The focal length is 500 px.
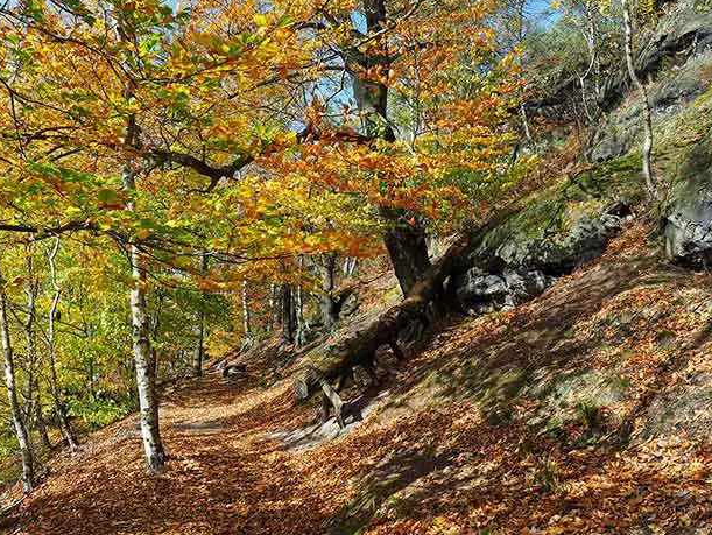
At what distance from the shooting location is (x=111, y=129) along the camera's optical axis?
4108mm

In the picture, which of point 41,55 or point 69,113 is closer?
point 69,113

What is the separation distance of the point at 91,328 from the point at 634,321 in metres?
14.8

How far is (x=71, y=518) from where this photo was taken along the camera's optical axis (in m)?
7.97

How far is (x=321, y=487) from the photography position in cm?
853

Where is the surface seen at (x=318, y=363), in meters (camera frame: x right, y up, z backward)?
(-0.91, -2.30, -12.22)

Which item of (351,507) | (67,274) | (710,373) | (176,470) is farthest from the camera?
(67,274)

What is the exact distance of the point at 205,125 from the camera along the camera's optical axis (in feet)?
16.2

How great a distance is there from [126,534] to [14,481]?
1274cm

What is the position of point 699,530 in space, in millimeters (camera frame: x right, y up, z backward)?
(2610, -1996, -3930)

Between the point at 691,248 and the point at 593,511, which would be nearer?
the point at 593,511

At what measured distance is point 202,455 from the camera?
1116cm

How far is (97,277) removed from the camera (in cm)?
1190

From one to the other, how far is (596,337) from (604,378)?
1.30 m

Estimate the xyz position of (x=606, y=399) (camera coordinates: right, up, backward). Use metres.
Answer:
(3.17, -1.66, -6.48)

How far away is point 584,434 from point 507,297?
22.2 feet

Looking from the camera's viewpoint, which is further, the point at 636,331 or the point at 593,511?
the point at 636,331

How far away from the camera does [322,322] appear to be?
1083 inches

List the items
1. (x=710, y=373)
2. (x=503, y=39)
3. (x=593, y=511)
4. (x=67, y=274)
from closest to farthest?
(x=593, y=511) < (x=710, y=373) < (x=67, y=274) < (x=503, y=39)

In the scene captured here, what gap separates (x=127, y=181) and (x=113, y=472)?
605 centimetres

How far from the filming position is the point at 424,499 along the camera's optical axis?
639 centimetres

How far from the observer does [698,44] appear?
1655 centimetres

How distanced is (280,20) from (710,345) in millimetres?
6249
